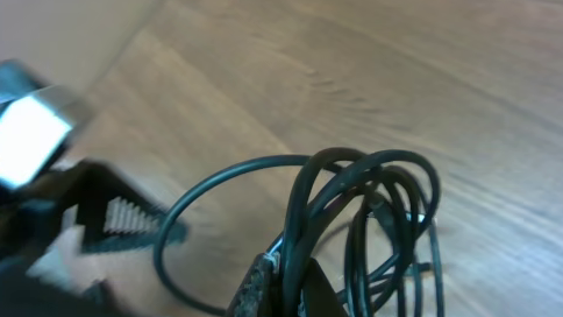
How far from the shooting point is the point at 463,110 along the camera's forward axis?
467 millimetres

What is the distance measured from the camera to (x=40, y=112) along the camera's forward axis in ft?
0.565

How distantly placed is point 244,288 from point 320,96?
0.516 metres

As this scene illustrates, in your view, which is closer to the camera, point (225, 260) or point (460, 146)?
point (460, 146)

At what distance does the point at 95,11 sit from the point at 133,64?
0.133 metres

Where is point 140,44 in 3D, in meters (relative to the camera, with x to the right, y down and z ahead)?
(-0.315, -0.254, 0.842)

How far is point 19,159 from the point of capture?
0.178 meters

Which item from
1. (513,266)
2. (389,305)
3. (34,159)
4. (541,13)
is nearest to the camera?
(34,159)

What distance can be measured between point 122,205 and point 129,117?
21.69 inches

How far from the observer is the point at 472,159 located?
44.4 cm

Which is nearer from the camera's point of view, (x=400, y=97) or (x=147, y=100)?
(x=400, y=97)

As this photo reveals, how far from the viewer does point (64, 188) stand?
230mm

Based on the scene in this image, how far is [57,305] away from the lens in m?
0.162

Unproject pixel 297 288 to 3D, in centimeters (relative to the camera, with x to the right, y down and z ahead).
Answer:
(0.4, 2.8, 8.3)

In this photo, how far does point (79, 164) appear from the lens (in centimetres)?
25.7

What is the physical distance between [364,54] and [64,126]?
470 millimetres

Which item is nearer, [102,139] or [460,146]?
[460,146]

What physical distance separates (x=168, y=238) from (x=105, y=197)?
0.052 meters

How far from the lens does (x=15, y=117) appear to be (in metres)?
0.172

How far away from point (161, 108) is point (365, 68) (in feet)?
1.322

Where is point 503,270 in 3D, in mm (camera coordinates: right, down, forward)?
(235, 119, 395)

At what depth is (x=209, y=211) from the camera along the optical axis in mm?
598

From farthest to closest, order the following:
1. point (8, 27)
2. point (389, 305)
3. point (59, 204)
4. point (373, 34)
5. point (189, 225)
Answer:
1. point (8, 27)
2. point (189, 225)
3. point (373, 34)
4. point (389, 305)
5. point (59, 204)
